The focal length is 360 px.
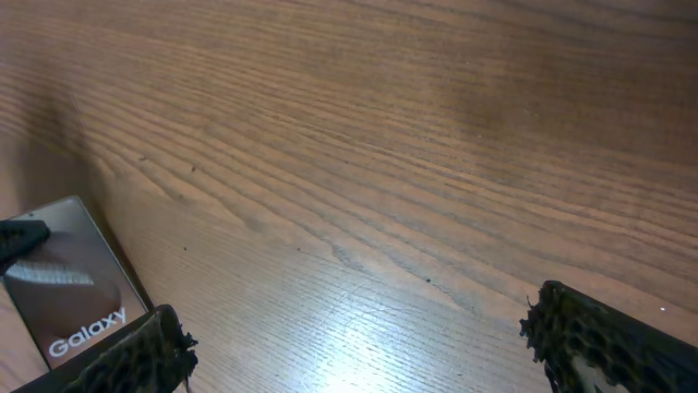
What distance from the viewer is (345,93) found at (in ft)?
0.900

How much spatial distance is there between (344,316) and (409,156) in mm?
129

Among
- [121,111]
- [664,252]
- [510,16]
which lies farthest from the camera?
[121,111]

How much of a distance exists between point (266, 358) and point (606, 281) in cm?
25.0

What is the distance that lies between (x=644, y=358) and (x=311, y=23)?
292mm

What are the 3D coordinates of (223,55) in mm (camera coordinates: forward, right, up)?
(312, -109, 124)

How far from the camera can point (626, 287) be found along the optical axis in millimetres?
212

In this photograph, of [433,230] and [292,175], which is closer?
[433,230]

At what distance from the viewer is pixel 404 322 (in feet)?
0.833

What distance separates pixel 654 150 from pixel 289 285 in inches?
10.30

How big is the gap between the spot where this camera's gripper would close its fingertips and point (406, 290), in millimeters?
169

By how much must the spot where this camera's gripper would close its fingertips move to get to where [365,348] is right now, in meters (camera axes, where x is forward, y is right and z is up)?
(0.168, 0.015, -0.079)

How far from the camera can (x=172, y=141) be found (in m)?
0.327

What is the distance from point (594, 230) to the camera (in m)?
0.218

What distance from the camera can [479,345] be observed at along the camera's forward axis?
0.237 meters

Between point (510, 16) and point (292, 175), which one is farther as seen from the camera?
point (292, 175)

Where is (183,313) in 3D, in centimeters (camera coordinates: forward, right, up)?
(31.6, -14.6, -10.7)

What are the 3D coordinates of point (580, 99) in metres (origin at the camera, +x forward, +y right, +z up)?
(0.223, 0.150, 0.060)

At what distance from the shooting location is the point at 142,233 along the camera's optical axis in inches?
13.18

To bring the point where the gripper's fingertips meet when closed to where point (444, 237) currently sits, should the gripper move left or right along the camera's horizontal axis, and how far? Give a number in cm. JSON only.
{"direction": "right", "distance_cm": 6.9}

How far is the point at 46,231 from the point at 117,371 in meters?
0.328

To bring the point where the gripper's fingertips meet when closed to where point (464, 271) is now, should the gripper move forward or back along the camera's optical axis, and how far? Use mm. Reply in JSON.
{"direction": "forward", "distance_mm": 147}

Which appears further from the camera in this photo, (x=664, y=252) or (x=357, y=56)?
(x=357, y=56)

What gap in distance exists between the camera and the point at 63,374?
62 mm

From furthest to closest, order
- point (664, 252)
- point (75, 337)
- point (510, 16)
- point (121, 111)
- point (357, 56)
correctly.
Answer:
point (121, 111)
point (75, 337)
point (357, 56)
point (510, 16)
point (664, 252)

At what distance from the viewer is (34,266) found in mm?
300

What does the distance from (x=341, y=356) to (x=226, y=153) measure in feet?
0.630
